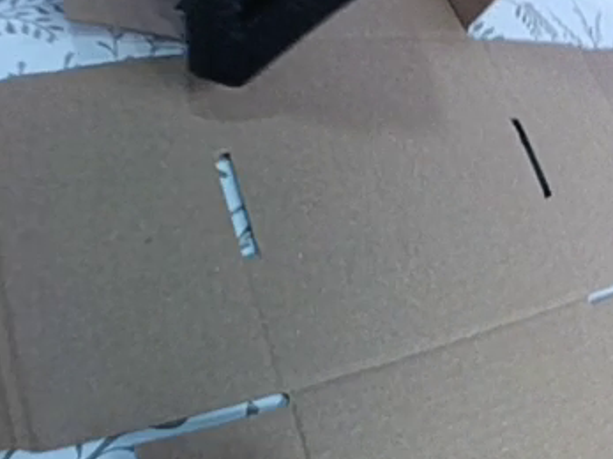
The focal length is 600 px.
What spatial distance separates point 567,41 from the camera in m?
0.238

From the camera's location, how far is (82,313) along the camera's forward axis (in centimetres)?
13.5

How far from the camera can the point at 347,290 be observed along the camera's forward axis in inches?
6.27

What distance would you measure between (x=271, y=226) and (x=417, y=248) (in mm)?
44

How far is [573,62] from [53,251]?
8.35 inches

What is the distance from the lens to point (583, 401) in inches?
6.81

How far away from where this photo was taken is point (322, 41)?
0.188 meters

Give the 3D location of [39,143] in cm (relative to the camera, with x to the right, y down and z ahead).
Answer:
(-6.9, -2.3, 14.6)

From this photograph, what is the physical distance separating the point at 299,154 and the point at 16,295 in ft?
0.280

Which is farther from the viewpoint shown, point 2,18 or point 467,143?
point 467,143

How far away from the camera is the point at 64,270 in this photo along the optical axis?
137 millimetres

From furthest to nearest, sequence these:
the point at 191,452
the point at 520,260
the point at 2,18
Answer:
the point at 520,260 > the point at 2,18 > the point at 191,452

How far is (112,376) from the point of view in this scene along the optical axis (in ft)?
0.431

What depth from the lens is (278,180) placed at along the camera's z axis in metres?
0.165

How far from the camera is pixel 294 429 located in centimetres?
14.1

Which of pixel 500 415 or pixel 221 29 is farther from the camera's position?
pixel 500 415

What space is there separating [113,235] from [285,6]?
0.070m

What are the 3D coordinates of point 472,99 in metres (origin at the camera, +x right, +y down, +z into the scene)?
(0.058, -0.045, 0.202)

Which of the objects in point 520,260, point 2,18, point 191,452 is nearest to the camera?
point 191,452

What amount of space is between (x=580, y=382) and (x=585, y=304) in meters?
0.027

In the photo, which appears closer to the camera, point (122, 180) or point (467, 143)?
point (122, 180)

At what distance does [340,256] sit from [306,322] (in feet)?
0.069

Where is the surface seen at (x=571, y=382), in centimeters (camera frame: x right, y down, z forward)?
(8.4, 4.6, 17.4)
